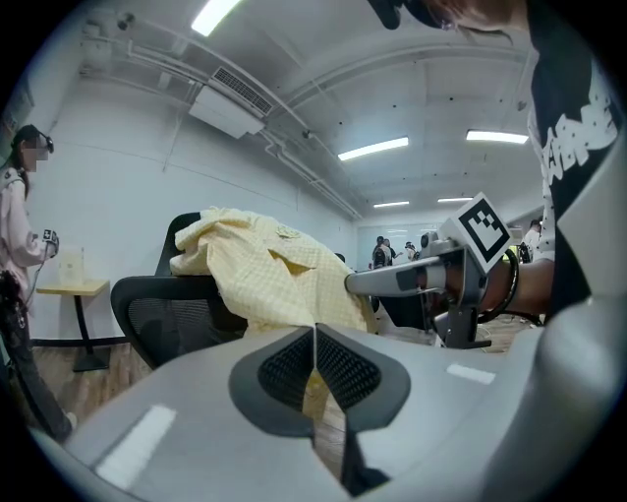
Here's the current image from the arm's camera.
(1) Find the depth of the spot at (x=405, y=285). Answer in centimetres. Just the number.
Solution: 13.5
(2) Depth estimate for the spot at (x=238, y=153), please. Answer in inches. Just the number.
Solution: 83.4
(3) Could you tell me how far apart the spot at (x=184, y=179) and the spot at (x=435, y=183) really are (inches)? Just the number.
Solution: 274.1
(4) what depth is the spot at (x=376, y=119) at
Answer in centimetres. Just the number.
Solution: 221.6
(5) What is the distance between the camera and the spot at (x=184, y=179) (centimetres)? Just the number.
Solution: 147.9
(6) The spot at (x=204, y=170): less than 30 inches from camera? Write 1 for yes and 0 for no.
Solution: 0
